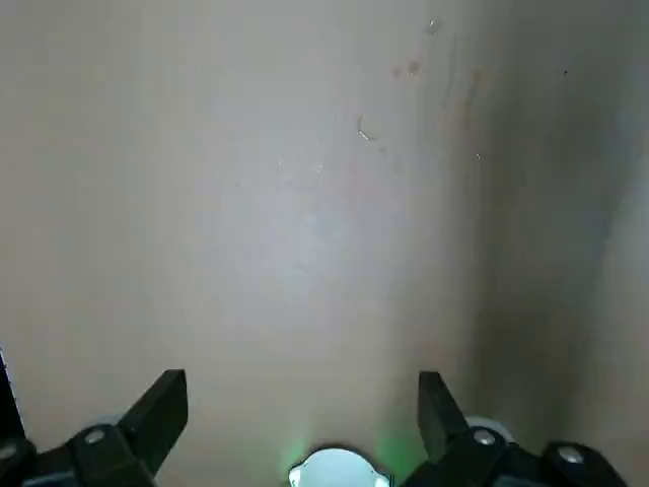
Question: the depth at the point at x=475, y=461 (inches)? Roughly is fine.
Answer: 3 inches

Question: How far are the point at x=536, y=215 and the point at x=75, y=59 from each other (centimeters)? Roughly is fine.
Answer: 71 centimeters

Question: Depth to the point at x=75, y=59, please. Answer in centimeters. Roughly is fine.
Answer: 57 centimeters

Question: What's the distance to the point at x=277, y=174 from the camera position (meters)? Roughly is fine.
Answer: 0.59 meters

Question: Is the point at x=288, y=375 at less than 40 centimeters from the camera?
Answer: No

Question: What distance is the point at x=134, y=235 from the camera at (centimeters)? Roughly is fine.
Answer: 65 centimeters

